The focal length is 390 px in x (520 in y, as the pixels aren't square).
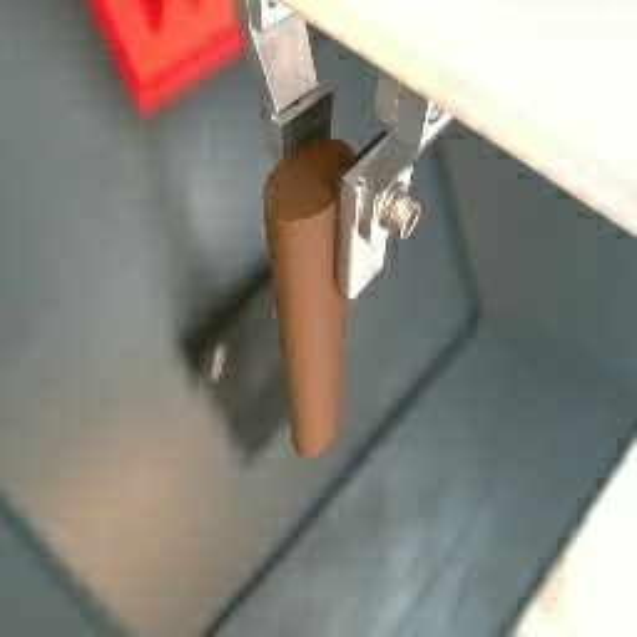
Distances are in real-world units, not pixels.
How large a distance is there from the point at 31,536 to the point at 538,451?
0.544 metres

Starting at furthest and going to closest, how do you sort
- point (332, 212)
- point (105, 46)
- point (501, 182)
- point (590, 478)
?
point (590, 478) → point (501, 182) → point (105, 46) → point (332, 212)

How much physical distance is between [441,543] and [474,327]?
0.714 feet

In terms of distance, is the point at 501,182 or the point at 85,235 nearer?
the point at 85,235

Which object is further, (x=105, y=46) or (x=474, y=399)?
(x=474, y=399)

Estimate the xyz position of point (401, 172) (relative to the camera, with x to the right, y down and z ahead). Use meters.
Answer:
(0.026, -0.031, 0.111)

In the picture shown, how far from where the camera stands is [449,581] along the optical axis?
1.436ft

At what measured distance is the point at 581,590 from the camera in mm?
495

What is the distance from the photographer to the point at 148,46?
0.860 ft

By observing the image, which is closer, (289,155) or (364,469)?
(289,155)

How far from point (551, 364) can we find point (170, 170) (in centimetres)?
49.7

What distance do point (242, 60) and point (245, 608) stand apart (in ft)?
1.386

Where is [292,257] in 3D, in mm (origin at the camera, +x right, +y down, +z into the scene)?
(-7, -16, 136)

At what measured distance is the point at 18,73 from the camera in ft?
0.892

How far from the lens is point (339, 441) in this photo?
0.466m

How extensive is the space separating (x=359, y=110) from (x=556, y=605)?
1.702ft

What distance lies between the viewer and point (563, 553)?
0.462 m

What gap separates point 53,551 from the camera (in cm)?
33.7

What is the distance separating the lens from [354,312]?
0.441 m

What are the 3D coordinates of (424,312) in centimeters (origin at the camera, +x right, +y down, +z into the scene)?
(14.3, -0.6, 49.2)

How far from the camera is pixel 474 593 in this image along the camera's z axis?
1.426 feet

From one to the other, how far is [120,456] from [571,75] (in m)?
0.380

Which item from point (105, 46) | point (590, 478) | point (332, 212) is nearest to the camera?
point (332, 212)
